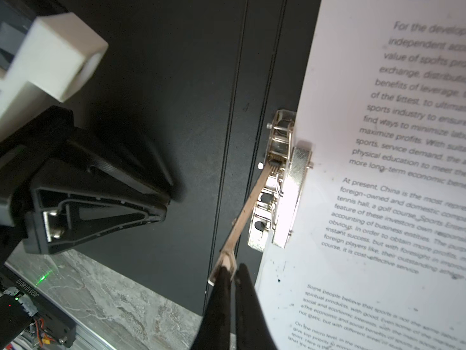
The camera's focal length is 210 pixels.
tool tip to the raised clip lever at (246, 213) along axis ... 3.0 centimetres
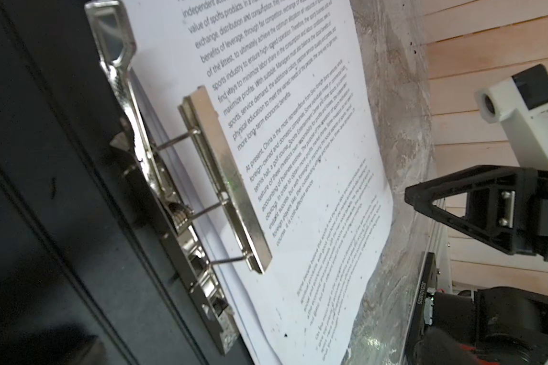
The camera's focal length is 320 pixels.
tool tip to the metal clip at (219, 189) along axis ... 3.4 centimetres
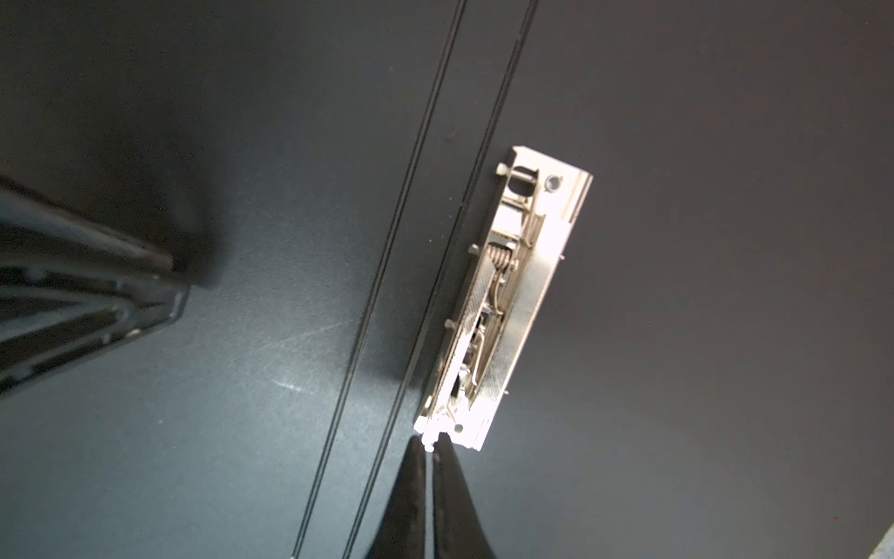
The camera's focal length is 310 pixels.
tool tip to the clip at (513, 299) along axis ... 2.7 centimetres
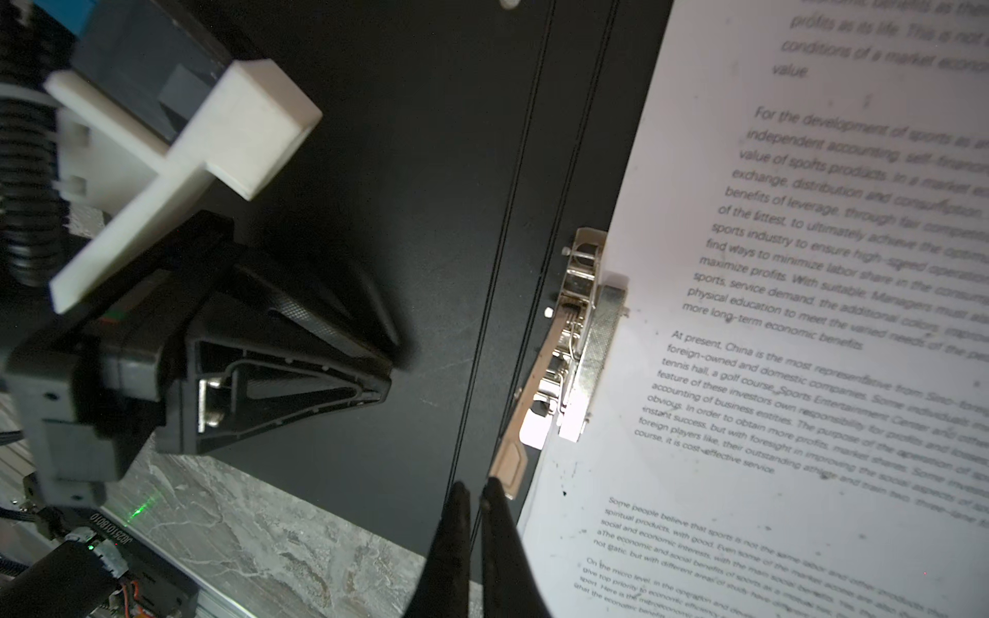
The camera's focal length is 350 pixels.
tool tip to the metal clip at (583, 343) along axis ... 6.0 centimetres
